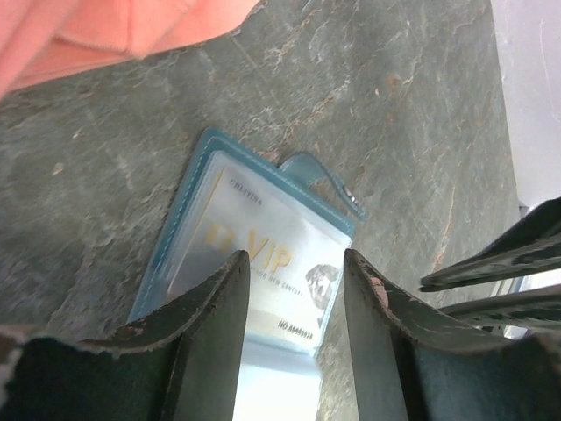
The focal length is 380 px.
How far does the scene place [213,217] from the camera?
5.97 inches

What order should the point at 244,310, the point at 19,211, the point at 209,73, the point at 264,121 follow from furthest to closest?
the point at 264,121 > the point at 209,73 > the point at 244,310 > the point at 19,211

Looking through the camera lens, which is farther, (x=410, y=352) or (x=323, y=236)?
(x=323, y=236)

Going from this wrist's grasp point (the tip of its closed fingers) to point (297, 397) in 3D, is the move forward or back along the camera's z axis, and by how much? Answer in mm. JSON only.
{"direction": "forward", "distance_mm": 19}

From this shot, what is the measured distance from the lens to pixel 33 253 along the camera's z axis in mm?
112

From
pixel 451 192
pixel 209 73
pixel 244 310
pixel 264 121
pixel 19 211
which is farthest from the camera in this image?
pixel 451 192

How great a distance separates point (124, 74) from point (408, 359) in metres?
0.122

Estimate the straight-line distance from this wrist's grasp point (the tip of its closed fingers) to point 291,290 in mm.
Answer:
28

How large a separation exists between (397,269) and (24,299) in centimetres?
21.6

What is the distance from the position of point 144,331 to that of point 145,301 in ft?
0.211

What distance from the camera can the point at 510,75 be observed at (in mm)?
451

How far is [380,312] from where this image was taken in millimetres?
84

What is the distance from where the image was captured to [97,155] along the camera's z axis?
12.4cm

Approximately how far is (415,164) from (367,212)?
0.074m

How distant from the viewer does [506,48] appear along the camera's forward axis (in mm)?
439

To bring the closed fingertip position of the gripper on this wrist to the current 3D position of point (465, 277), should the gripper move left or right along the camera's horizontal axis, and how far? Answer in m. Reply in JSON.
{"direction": "right", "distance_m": 0.056}

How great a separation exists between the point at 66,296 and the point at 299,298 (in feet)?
0.311

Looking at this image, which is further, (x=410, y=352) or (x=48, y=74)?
(x=48, y=74)

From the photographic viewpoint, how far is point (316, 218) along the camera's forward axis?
0.184 metres

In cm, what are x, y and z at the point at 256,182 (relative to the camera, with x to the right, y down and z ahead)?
(-1.0, -1.2, 16.2)

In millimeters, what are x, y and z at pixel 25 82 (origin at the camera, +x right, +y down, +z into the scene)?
(-71, -36, 108)

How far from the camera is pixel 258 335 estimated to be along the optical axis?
156 millimetres

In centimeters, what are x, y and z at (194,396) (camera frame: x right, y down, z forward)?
(-1.6, 3.4, 7.0)

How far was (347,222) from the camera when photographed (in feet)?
0.686

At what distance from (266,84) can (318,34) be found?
0.165 ft

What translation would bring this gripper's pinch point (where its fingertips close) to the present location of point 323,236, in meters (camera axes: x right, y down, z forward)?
(0.015, -0.006, 0.038)
